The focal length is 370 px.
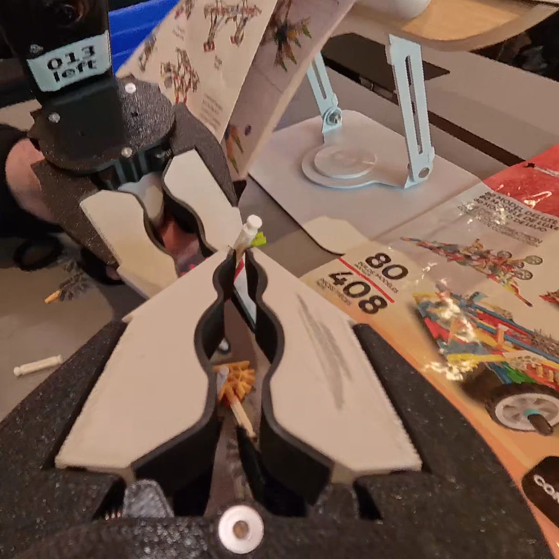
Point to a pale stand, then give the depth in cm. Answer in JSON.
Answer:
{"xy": [367, 145], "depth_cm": 41.7}

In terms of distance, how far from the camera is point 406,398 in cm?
7.8

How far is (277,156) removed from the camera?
0.422 metres

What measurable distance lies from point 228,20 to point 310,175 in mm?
169

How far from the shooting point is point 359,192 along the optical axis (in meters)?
0.365

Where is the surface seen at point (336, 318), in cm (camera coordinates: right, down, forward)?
(1.4, 1.0, 10.0)

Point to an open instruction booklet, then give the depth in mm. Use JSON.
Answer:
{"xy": [257, 6], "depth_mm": 218}

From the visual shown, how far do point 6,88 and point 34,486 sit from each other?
78.4 cm

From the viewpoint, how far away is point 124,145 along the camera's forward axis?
0.188 metres

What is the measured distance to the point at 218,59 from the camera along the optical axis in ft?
0.751

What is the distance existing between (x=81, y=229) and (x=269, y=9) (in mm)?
159

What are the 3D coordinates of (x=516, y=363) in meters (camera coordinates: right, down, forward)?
(0.138, 0.050, 0.233)

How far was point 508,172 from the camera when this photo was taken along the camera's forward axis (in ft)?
1.197

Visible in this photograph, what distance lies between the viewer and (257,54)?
0.843ft

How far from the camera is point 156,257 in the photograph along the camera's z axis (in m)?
0.174
